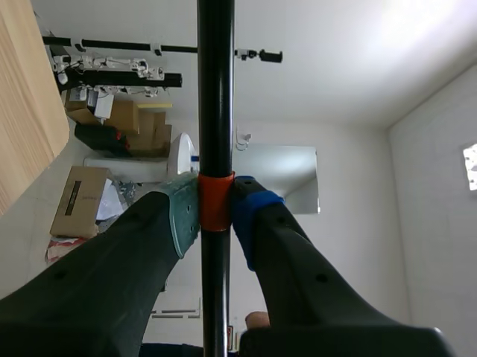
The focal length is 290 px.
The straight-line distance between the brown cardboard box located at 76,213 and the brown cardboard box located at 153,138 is 79 centimeters.
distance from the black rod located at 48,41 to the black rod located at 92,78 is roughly 80 centimeters
